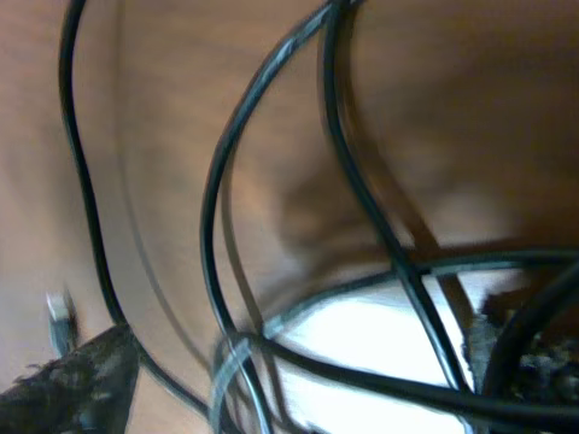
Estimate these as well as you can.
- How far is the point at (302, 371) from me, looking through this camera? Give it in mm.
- ~126 mm
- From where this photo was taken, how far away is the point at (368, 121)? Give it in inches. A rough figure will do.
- ~4 in
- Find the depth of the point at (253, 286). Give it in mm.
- ~133 mm
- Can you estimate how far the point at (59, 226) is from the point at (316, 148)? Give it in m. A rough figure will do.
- ~0.15 m
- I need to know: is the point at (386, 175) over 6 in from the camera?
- no
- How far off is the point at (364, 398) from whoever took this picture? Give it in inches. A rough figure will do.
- ~5 in
